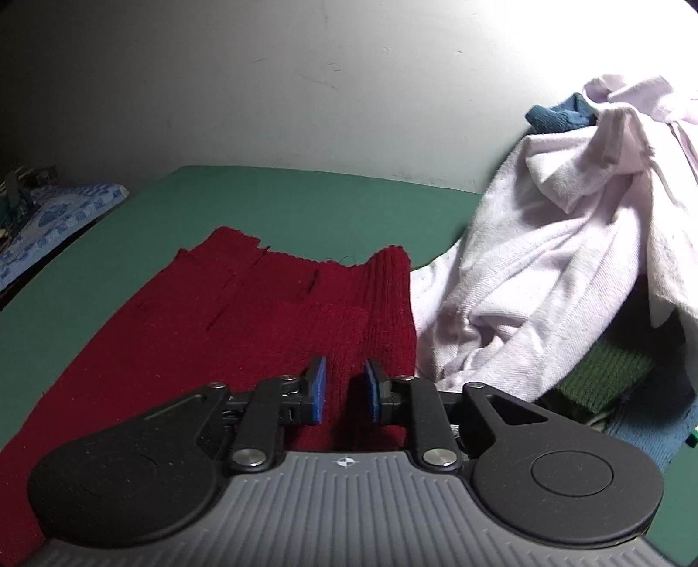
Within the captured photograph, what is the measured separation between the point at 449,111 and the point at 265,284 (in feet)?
1.014

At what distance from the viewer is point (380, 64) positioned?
13.16 inches

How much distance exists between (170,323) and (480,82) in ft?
1.336

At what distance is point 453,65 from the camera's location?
0.309 metres

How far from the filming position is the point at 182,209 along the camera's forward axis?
14.36 inches

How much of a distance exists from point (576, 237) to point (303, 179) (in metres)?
0.351

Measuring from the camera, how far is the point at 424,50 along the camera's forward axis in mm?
308

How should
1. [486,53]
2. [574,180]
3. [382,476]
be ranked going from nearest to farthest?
1. [382,476]
2. [574,180]
3. [486,53]

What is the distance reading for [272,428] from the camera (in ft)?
0.216

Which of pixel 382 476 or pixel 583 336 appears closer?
pixel 382 476

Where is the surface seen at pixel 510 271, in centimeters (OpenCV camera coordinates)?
(8.8, -0.7, 15.8)

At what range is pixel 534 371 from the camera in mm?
127

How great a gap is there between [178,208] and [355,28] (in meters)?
0.322

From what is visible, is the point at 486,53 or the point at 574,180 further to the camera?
the point at 486,53

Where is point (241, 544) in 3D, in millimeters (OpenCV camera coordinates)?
(-15, 38, 34)

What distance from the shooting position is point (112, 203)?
0.476 meters

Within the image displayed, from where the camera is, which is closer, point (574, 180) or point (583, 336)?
point (583, 336)

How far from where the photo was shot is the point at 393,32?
0.302 meters

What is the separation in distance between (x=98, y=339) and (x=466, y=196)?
419 millimetres

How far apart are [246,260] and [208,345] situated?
0.091 m

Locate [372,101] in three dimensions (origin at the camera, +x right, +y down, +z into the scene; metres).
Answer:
(0.034, -0.237, 0.369)

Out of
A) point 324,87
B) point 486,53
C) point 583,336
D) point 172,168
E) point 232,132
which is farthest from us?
point 172,168

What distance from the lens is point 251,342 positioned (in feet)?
0.610
